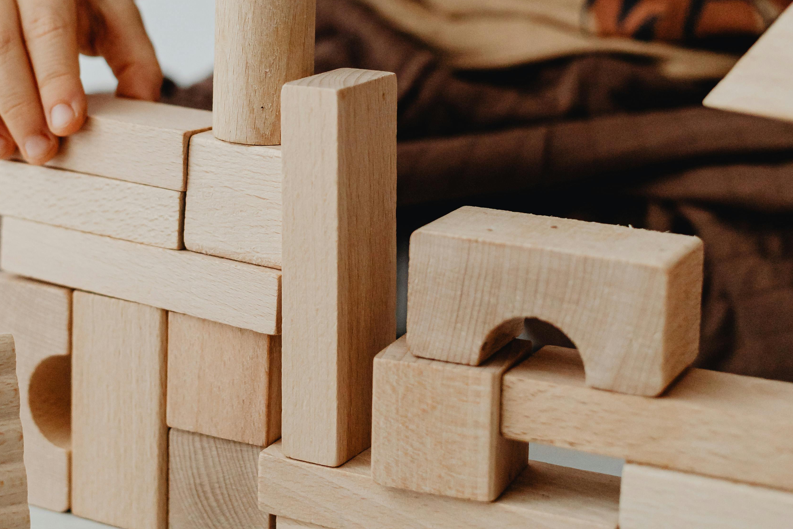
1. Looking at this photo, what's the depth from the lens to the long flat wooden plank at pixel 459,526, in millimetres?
Around 624 mm.
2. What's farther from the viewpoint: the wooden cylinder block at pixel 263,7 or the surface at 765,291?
The surface at 765,291.
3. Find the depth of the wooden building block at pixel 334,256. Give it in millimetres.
Around 620 mm.
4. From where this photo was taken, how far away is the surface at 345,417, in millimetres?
Around 637 mm.
